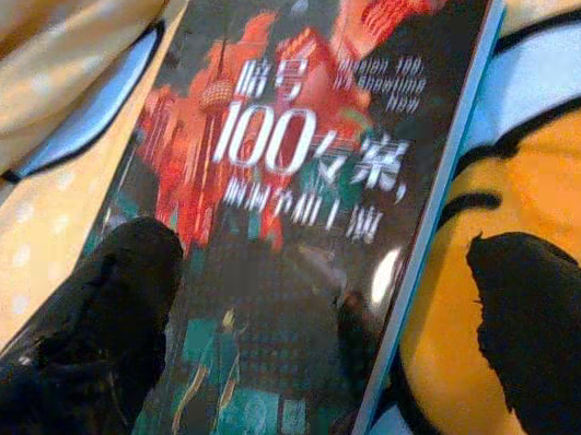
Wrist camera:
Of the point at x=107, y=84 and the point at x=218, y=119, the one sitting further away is the point at x=107, y=84.
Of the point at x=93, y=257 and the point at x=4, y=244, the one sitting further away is the point at x=4, y=244.
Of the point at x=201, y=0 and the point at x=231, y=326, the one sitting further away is the point at x=201, y=0.
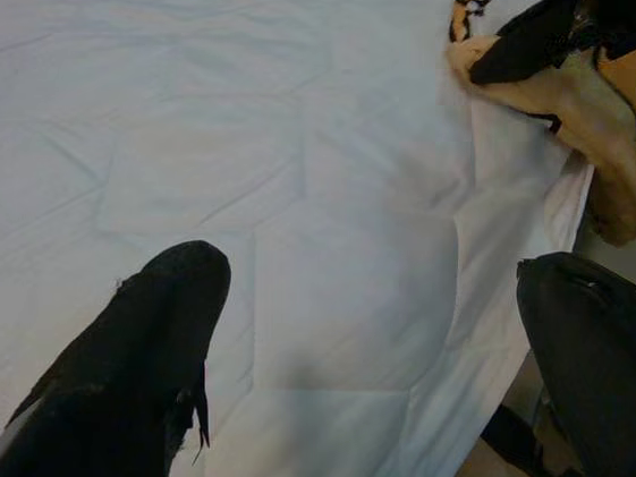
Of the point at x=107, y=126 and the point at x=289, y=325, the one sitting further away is the point at x=107, y=126.
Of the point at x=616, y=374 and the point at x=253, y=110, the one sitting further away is the point at x=253, y=110.
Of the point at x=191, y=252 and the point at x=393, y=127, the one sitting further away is the point at x=393, y=127.
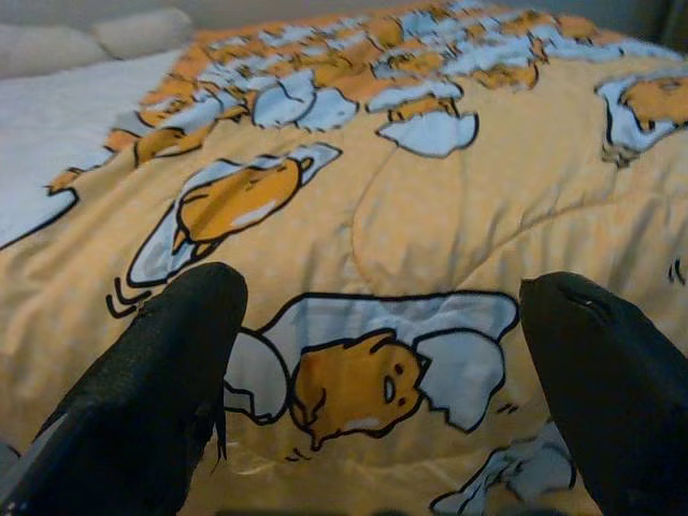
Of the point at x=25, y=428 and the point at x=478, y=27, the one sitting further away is the point at x=478, y=27.
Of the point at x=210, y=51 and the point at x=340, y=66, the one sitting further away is the point at x=210, y=51.
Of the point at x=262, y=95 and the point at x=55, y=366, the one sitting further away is the point at x=262, y=95.
